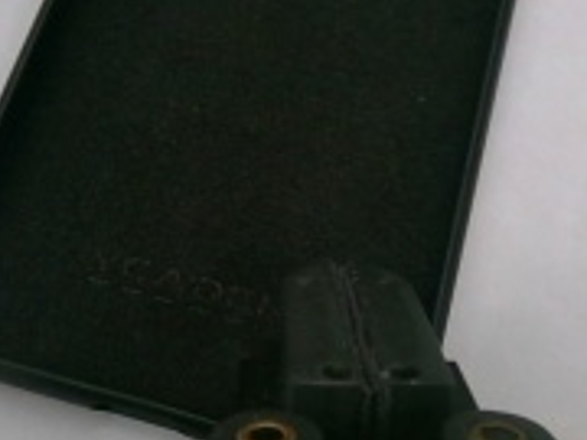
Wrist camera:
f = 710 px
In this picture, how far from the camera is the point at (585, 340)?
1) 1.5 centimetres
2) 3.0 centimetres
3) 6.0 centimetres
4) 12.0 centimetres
4
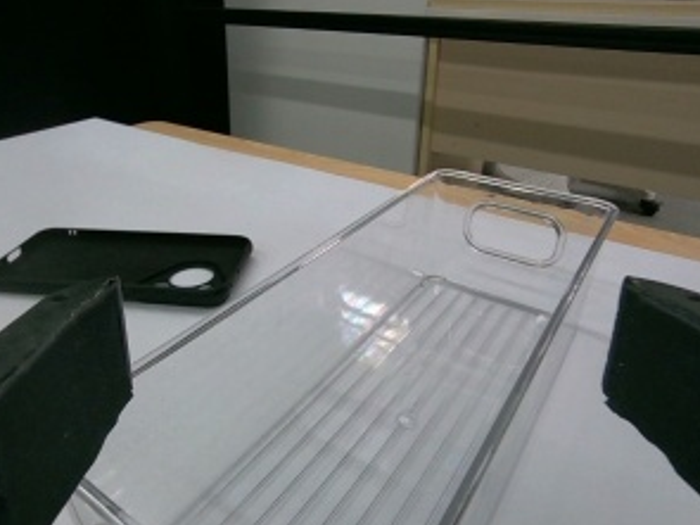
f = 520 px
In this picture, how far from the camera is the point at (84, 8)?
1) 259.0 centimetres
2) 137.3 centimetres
2
